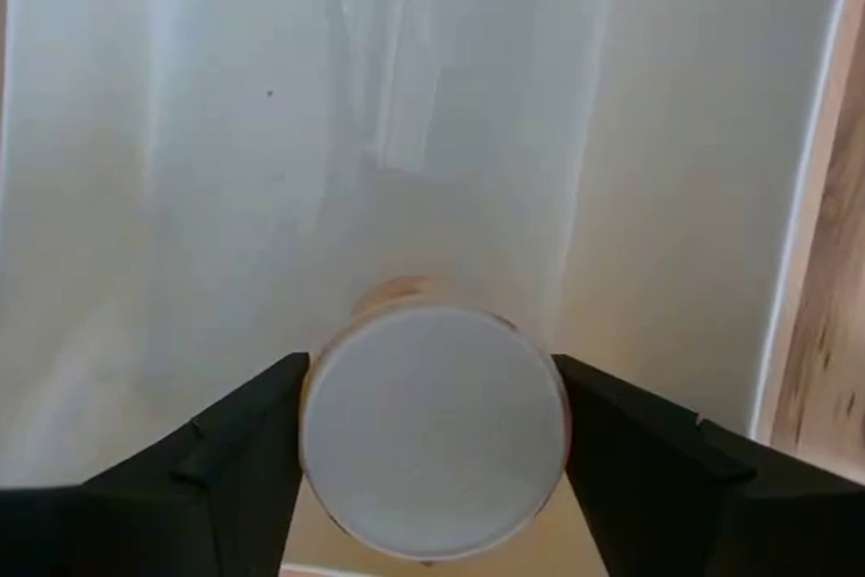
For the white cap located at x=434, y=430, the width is 4.3 cm.
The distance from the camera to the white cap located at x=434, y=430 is 8.4 cm.
